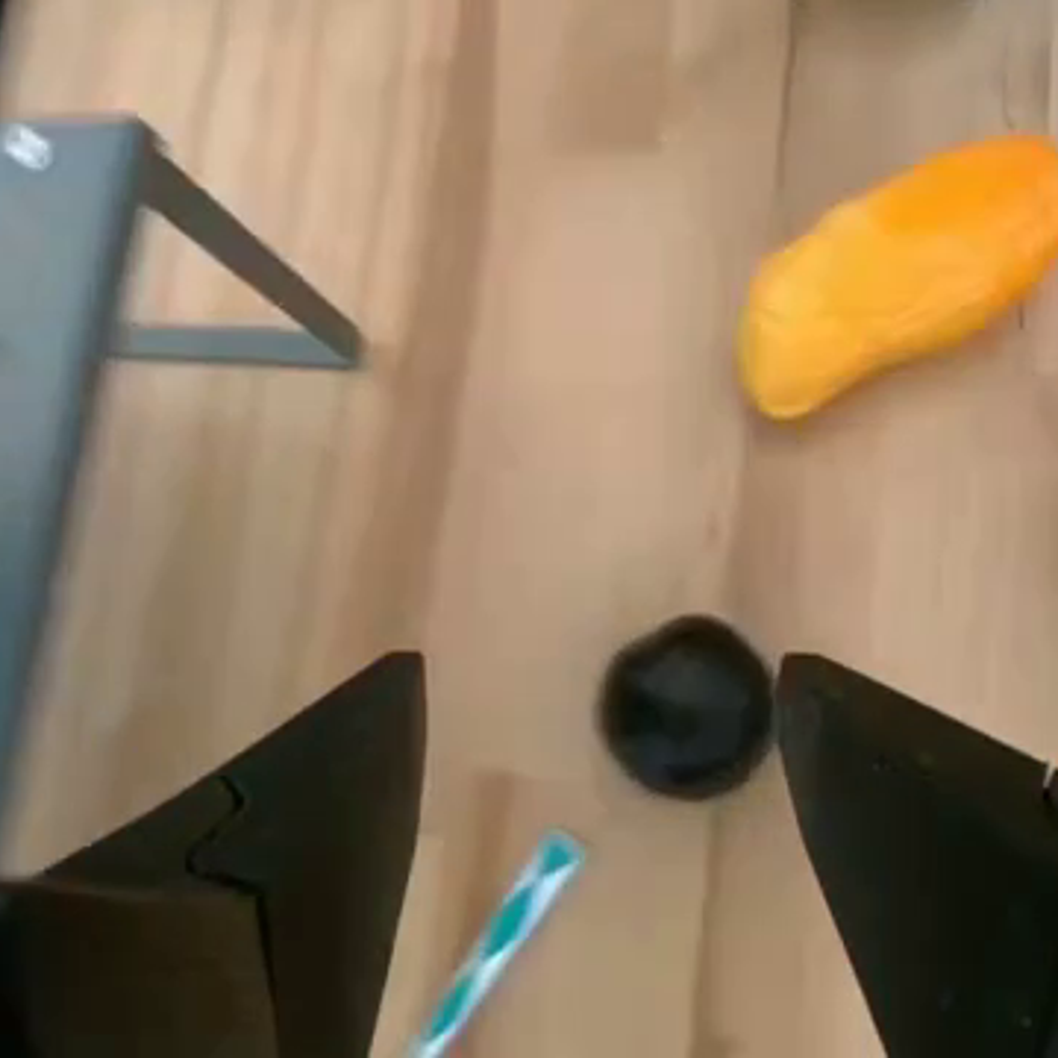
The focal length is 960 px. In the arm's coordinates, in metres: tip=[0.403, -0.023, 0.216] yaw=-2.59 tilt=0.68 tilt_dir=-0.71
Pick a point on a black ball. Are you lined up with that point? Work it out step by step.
Black ball: at (686, 709)
Spot straight below the gripper: (711, 783)
Gap right in the image: about -0.006 m
Gap up in the image: about 0.021 m
Image right, in the arm's axes = (cos(yaw), sin(yaw)) = (cos(-2.59), sin(-2.59)) = (-0.852, -0.524)
Image up, in the arm's axes = (-sin(yaw), cos(yaw)) = (0.524, -0.852)
Move = gap right * image right + gap up * image up = -0.006 * (-0.852, -0.524) + 0.021 * (0.524, -0.852) = (0.016, -0.015) m
Target = tip + move = (0.403, -0.023) + (0.016, -0.015) = (0.419, -0.038) m
Length of the move = sqrt(0.016^2 + (-0.015)^2) = 0.022 m
Lined up (within 0.02 m)? 0.022 >= 0.02, so no
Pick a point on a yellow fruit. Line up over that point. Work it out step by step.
Yellow fruit: at (921, 254)
Spot straight below the gripper: (711, 783)
Gap right in the image: about 0.074 m
Gap up in the image: about 0.155 m
Image right, in the arm's axes = (cos(yaw), sin(yaw)) = (cos(-2.59), sin(-2.59)) = (-0.852, -0.524)
Image up, in the arm's axes = (-sin(yaw), cos(yaw)) = (0.524, -0.852)
Move = gap right * image right + gap up * image up = 0.074 * (-0.852, -0.524) + 0.155 * (0.524, -0.852) = (0.018, -0.171) m
Target = tip + move = (0.403, -0.023) + (0.018, -0.171) = (0.421, -0.194) m
Length of the move = sqrt(0.018^2 + (-0.171)^2) = 0.172 m
Already lined up (within 0.02 m)? 0.172 >= 0.02, so no
